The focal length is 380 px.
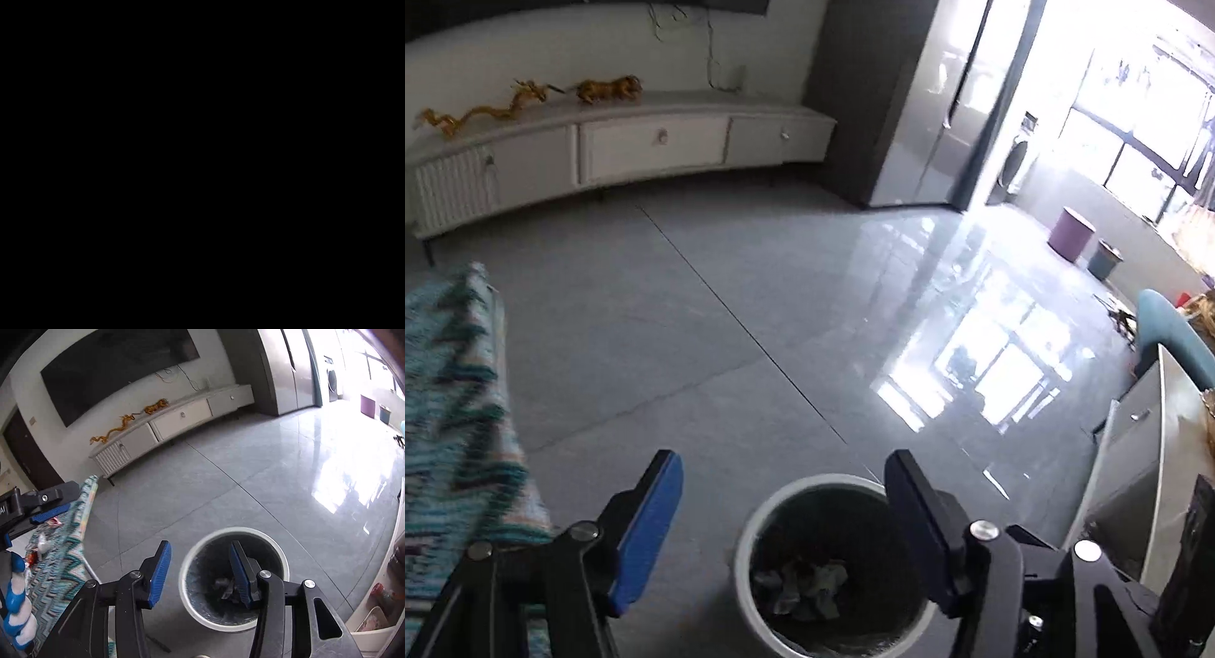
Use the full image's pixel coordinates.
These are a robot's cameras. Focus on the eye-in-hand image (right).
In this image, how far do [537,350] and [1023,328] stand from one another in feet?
5.625

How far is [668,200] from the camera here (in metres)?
1.401

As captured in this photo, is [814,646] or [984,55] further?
[984,55]

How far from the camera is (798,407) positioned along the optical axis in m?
0.844

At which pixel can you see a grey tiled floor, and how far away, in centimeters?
(678, 333), 90.5 centimeters

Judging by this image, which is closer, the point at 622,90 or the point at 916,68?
the point at 622,90

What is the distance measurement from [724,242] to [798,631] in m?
1.144

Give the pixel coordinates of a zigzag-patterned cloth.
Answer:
[416, 384]

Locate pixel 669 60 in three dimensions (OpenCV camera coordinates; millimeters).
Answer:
(-553, -1132, 1222)

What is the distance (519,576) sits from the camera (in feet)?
0.170

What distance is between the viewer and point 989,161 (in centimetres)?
214.8

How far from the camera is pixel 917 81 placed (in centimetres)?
136.3

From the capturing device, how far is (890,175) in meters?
1.711

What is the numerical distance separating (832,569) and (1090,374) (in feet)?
5.063

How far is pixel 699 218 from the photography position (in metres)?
1.348

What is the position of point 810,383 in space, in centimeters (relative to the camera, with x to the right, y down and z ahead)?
(0.3, 12.9, 91.1)

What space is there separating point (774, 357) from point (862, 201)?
1.126 metres

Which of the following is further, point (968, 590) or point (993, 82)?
point (993, 82)

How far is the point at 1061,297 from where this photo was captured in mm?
1904
